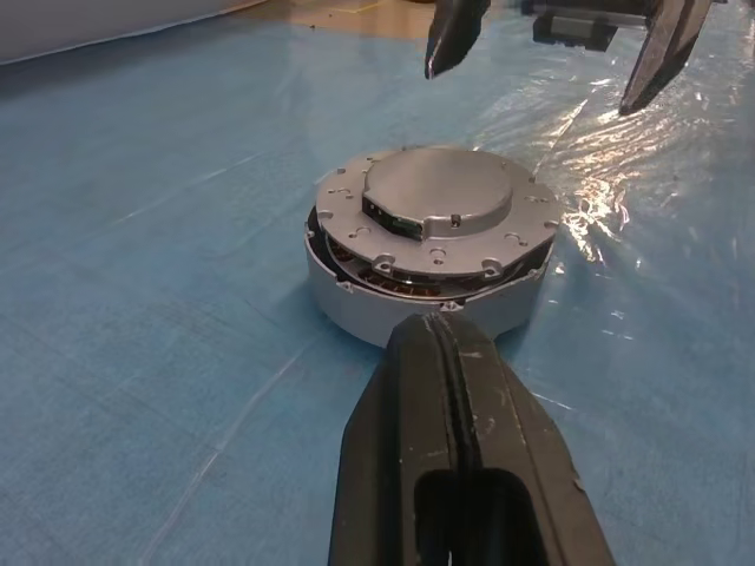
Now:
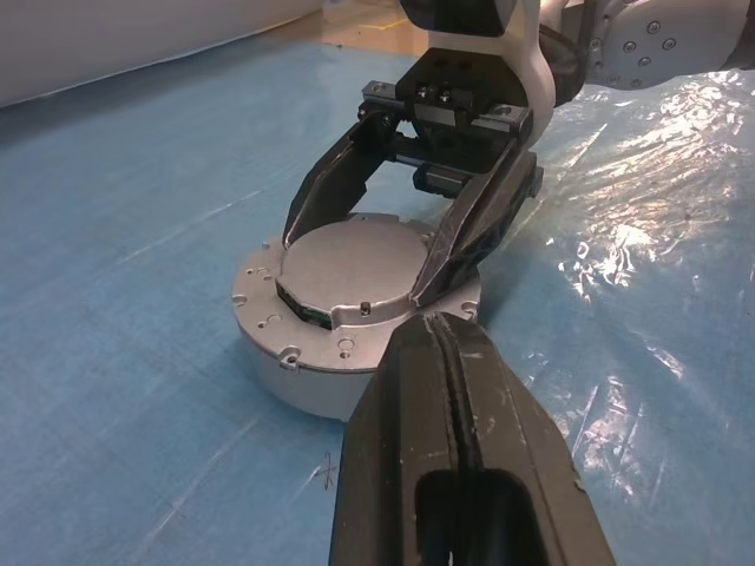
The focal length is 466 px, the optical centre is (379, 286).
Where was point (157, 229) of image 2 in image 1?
[151, 192]
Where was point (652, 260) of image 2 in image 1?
[650, 214]
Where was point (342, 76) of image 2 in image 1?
[321, 54]
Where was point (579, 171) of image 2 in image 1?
[569, 139]
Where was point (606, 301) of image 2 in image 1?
[614, 249]
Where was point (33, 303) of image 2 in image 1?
[22, 265]
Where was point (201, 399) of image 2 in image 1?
[228, 347]
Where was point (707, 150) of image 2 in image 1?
[682, 122]
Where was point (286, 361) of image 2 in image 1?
moved
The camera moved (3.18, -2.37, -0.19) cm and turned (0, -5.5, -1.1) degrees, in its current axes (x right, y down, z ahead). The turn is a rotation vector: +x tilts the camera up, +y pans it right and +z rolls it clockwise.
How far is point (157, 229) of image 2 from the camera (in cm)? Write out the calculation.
Same point in image 1: (151, 192)
Lens distortion: small
Corrected for the turn = (151, 192) rotated by (0, 5.5, 1.1) degrees = (206, 192)
Disparity in x = 206 - 157 = 49 px
Pixels from centre = 206 - 379 = -173 px
Depth = (focal length * move right - pixels from centre * move ahead) / disparity = (466 * 3.18 - (-173) * (-0.19)) / 49 = (1481.88 - 32.87) / 49 = 1449.01 / 49 = 29.6 cm
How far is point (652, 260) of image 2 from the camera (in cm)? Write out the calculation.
Same point in image 1: (650, 214)
Lens distortion: small
Corrected for the turn = (650, 214) rotated by (0, 5.5, 1.1) degrees = (715, 215)
Disparity in x = 715 - 652 = 63 px
Pixels from centre = 715 - 379 = 336 px
Depth = (focal length * move right - pixels from centre * move ahead) / disparity = (466 * 3.18 - 336 * (-0.19)) / 63 = (1481.88 - (-63.84)) / 63 = 1545.72 / 63 = 24.5 cm
